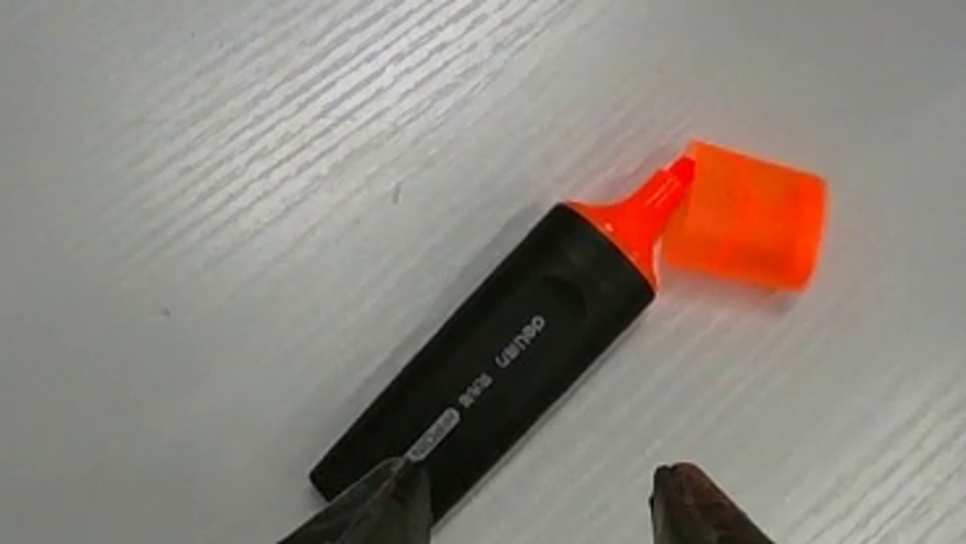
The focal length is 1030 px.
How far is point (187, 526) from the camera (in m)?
0.194
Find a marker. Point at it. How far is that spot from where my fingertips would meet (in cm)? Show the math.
Where the fingertips would meet: pixel (536, 482), depth: about 14.9 cm
Marker: pixel (578, 277), depth: about 19.9 cm
Ahead = object depth - fingertip depth = 19.9 - 14.9 = 5.0 cm
Right of the fingertips: about 0.6 cm
Down from the fingertips: about -3.4 cm
Straight-line distance = sqrt(ahead^2 + right^2 + down^2) = sqrt(5.0^2 + 0.6^2 + (-3.4)^2) = 6.1 cm
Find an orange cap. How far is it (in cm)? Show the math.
Position in the image: (746, 224)
Edge pixels: (686, 203), (820, 241)
Span in the image = sqrt((820 - 686)^2 + (241 - 203)^2) = 139 px
True span: about 3.0 cm
Depth = focal length * true span / span in the image = 1030 * 3.0 / 139 = 22.2 cm
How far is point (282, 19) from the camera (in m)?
0.207
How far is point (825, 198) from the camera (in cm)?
23.0
